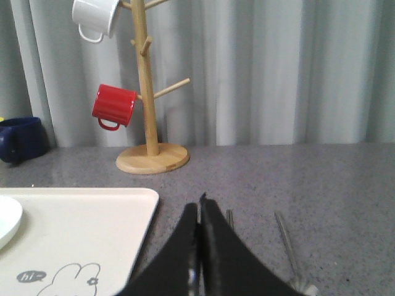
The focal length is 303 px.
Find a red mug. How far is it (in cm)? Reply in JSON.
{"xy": [113, 106], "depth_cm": 54.7}
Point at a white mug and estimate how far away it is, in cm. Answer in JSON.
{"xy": [95, 19], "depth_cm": 50.5}
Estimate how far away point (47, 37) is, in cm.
65.2
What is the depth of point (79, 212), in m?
0.454
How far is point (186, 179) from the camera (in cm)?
54.5
